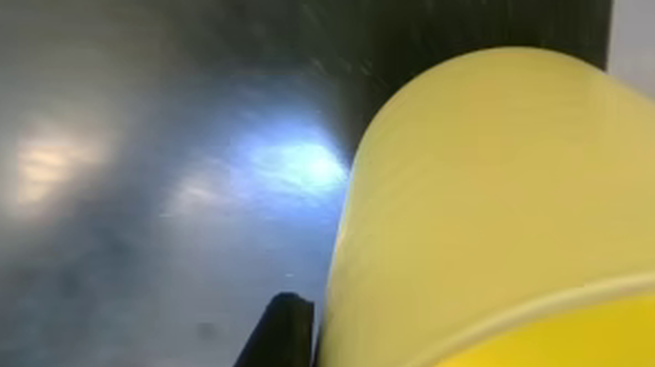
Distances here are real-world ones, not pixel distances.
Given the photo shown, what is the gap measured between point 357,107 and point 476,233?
0.247 feet

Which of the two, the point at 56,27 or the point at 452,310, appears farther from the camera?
the point at 56,27

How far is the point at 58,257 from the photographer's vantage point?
0.526 ft

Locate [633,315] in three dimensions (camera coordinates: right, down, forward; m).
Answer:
(0.058, 0.025, 0.143)

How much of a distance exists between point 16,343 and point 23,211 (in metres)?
0.035

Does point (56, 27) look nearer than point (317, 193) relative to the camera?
Yes

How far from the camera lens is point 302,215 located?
0.162 meters

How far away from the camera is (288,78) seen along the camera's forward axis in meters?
0.149

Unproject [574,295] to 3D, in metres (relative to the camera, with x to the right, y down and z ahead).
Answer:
(0.022, 0.010, 0.066)

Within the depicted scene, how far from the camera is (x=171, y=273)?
0.539 feet

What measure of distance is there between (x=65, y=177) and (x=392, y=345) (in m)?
0.104

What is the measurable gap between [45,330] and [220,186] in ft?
0.180

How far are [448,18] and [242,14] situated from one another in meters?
0.043

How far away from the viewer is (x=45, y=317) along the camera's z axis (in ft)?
0.544

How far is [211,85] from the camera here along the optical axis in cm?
14.8

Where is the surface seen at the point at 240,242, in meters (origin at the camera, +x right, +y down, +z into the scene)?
(-0.020, 0.013, 0.163)

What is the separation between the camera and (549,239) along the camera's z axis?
0.076 m

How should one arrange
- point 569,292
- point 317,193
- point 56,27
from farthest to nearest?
point 317,193 > point 56,27 > point 569,292

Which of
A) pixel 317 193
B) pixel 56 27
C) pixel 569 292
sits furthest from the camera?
pixel 317 193

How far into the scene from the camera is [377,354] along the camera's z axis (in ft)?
0.241

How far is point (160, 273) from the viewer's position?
0.164 metres

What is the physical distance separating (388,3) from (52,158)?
7.9cm

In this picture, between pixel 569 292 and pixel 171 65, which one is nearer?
pixel 569 292
